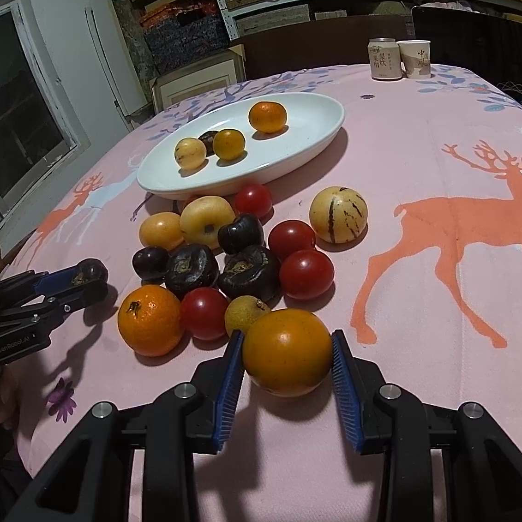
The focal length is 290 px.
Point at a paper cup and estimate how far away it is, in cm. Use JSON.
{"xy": [414, 52], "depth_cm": 40.0}
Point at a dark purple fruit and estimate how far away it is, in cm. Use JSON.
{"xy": [149, 261], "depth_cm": 19.7}
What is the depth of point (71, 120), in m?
1.030
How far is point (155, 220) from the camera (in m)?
0.219
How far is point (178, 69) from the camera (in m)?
1.278
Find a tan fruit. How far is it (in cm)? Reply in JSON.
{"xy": [339, 210], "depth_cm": 17.6}
